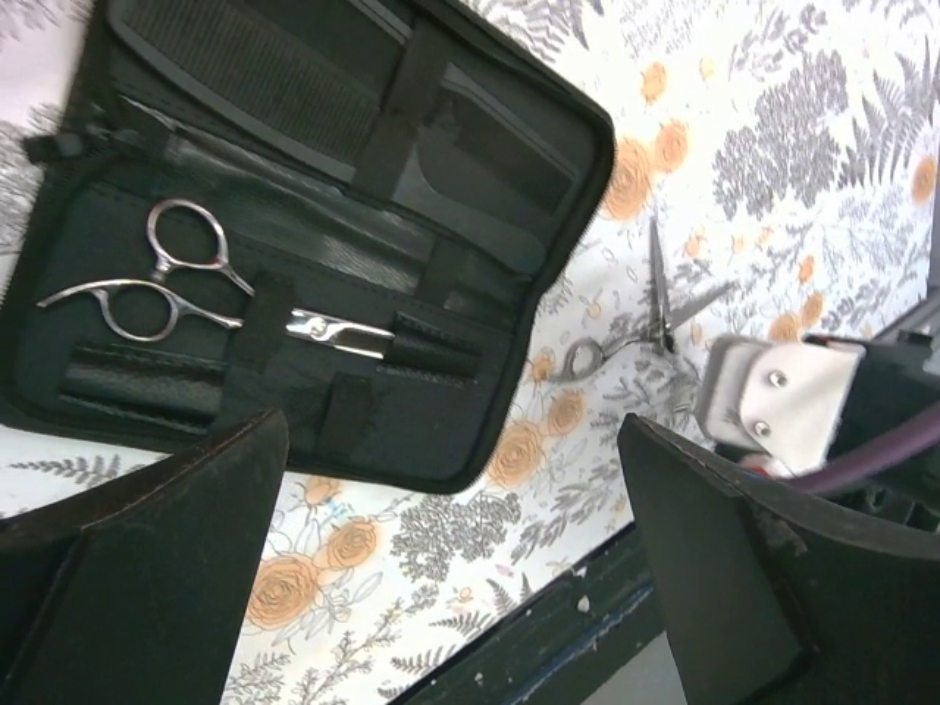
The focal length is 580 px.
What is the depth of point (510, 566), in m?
0.362
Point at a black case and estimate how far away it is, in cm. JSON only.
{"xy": [400, 175], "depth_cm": 24.8}
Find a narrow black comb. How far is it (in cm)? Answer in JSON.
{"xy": [216, 50], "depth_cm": 20.1}
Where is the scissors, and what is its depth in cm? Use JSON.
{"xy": [312, 326], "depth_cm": 24.6}
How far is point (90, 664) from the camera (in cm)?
7.2
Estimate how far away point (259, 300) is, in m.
0.230
